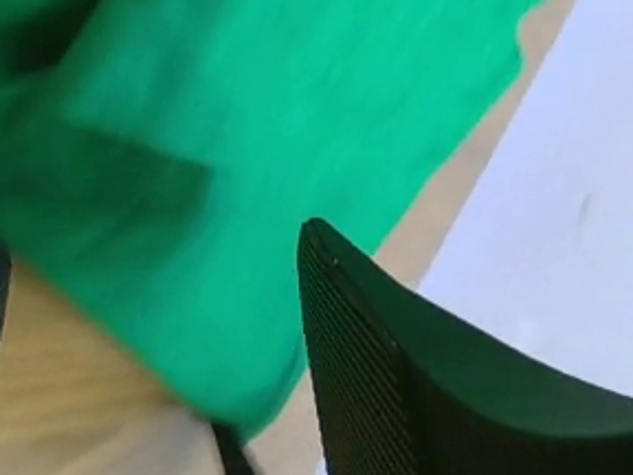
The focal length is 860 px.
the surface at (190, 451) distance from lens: 33.4 centimeters
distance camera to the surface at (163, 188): 16.2 centimeters
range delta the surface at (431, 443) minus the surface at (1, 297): -6.8 centimeters
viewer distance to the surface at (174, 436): 30.6 centimeters
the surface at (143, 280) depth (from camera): 18.5 centimeters
